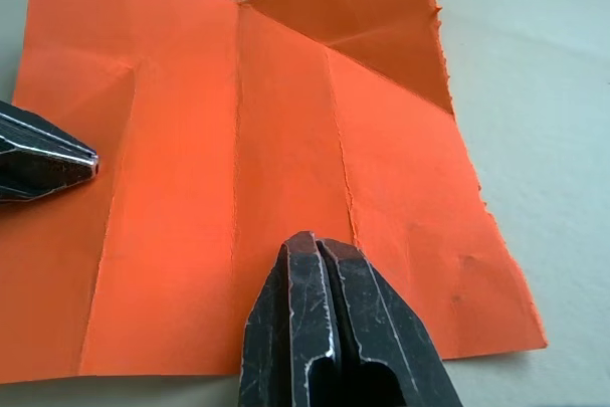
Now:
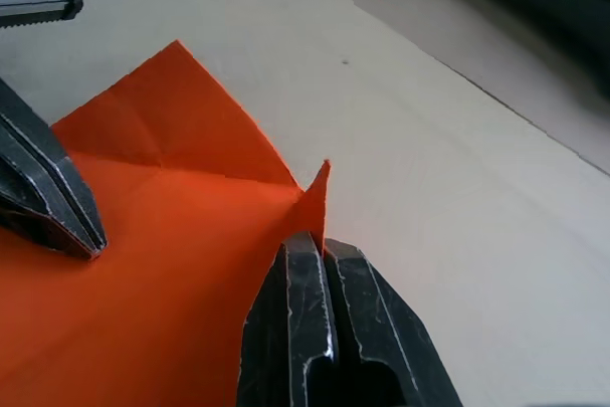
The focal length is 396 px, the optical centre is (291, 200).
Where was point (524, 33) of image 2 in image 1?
out of view
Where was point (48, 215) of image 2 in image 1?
moved
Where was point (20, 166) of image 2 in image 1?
moved
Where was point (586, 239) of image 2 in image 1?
out of view
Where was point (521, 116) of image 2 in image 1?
out of view
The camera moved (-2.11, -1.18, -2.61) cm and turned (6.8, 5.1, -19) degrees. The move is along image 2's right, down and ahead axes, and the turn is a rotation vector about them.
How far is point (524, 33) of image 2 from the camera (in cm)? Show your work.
Same point in image 1: out of view, so can't triangulate
Depth by eye ≈ 28.6 cm
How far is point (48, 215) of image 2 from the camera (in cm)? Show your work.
Same point in image 1: it moved, so can't triangulate
Depth by eye ≈ 11.2 cm
